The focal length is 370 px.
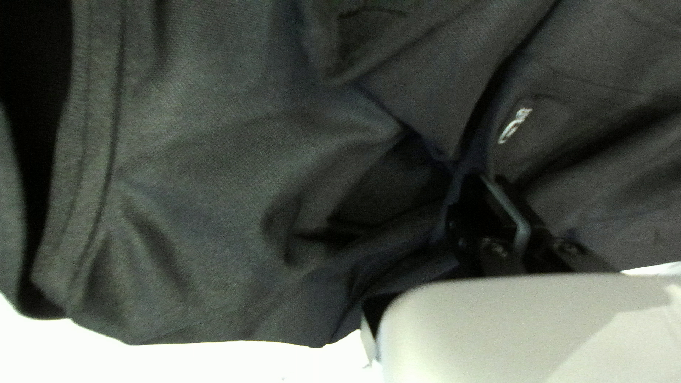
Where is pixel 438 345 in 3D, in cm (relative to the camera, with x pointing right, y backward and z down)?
(2.0, -6.8, 2.8)

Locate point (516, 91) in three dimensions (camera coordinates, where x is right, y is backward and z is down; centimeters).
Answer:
(6.7, -13.3, -3.6)

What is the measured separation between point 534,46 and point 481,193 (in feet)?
0.170

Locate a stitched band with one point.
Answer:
[95, 142]

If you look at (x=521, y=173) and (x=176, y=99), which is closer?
(x=176, y=99)

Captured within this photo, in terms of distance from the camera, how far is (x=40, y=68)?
9.6 cm

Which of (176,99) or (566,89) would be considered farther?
(566,89)

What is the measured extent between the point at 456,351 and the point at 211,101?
0.306ft

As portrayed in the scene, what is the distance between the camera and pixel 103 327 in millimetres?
118

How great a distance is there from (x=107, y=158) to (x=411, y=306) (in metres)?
0.094

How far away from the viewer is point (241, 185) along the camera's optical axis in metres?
0.120

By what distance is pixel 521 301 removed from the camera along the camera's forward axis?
7.5 centimetres

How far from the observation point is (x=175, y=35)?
0.103 m

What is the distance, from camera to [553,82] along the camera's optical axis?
0.137 metres

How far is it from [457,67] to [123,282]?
12.3cm

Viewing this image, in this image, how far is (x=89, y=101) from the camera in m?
0.103

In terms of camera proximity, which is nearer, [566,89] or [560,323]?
[560,323]

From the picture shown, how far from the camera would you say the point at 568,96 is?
0.481ft
